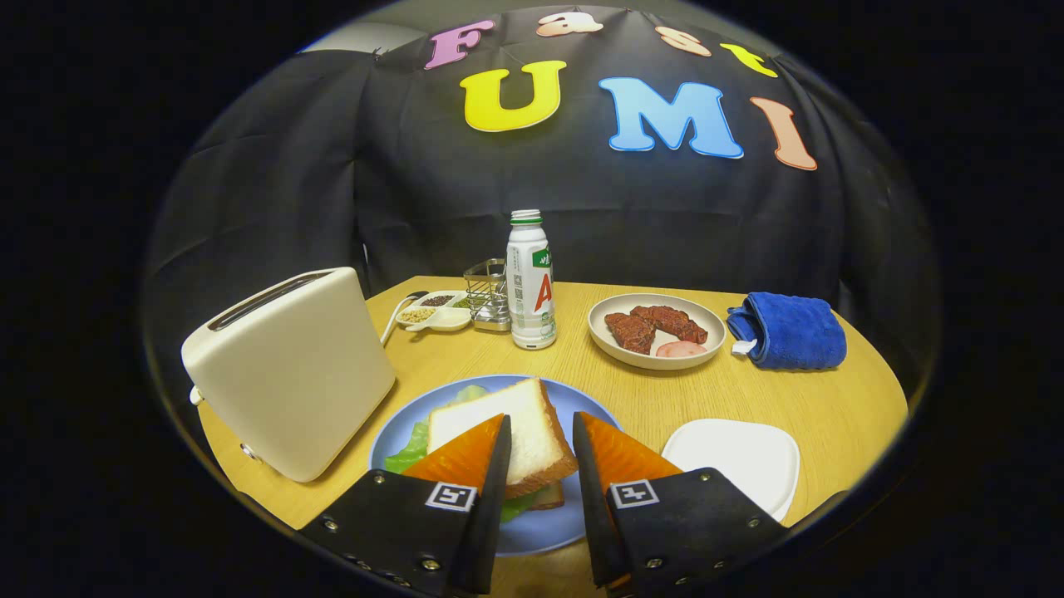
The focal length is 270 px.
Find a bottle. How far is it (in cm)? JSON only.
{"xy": [530, 282], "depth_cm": 34.0}
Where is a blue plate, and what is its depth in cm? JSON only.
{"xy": [582, 399], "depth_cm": 23.9}
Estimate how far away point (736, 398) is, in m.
0.23
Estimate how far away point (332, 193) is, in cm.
59.8
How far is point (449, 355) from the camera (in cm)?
36.8
